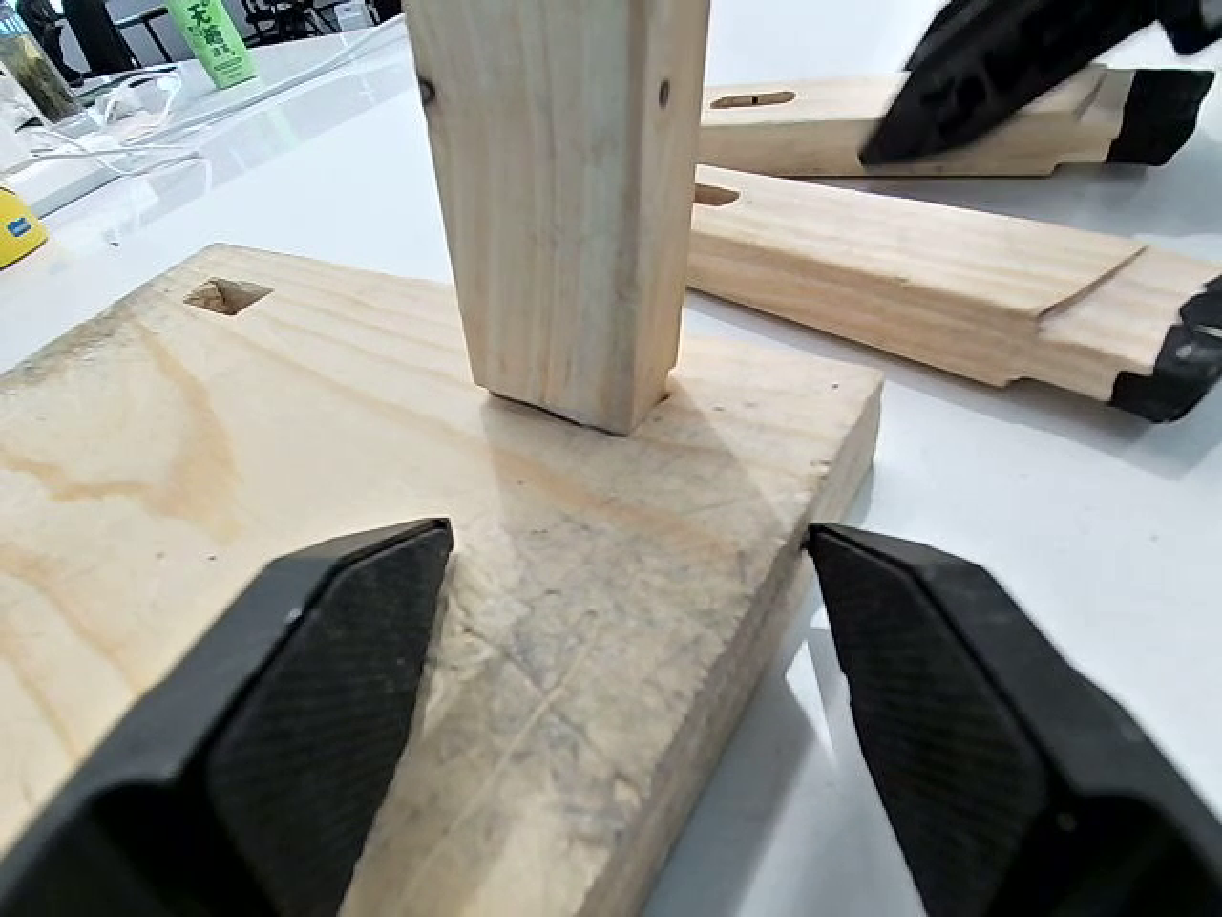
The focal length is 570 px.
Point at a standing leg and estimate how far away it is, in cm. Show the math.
Position in the image: (562, 191)
Endpoints: (443, 217), (690, 217)
Span in pixels = 690 − 443 = 247 px
Physical span ≈ 4.5 cm
Distance from the camera = focal length × physical span ÷ span in pixels = 570 × 4.5 ÷ 247 = 10.4 cm
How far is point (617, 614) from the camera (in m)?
0.088
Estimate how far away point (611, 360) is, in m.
0.108
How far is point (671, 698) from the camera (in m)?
0.078
